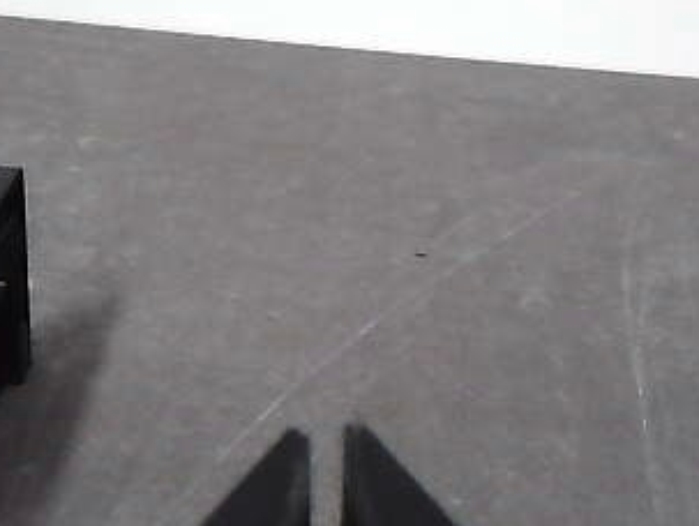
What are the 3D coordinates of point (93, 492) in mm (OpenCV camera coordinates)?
(-79, 70, 321)

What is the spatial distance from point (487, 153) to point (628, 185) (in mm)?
79

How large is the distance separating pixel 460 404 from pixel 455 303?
0.071 metres

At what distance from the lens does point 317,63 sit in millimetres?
700

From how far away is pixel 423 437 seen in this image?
14.28 inches

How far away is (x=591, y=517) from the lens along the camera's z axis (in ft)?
1.110

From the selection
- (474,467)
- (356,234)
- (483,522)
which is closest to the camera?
(483,522)

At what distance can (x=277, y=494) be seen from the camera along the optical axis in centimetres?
10.3

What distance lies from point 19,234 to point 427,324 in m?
0.169

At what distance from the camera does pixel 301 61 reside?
27.39 inches

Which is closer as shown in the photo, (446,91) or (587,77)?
(446,91)

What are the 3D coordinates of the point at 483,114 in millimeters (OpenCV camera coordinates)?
(84, -93, 649)

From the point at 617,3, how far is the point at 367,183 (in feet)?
0.941

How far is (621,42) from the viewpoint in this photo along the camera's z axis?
2.405 feet

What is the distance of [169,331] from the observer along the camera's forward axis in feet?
1.316

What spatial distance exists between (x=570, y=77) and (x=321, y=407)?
1.430 ft

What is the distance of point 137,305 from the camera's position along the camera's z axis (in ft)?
1.355

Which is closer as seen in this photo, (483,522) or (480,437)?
(483,522)

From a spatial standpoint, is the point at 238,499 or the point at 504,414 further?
the point at 504,414

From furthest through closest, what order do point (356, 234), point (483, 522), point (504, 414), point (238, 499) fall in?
point (356, 234)
point (504, 414)
point (483, 522)
point (238, 499)

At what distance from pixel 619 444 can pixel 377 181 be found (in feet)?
0.709

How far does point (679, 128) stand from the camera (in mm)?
663

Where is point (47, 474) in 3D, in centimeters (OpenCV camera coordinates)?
(-9.4, 6.6, 32.6)
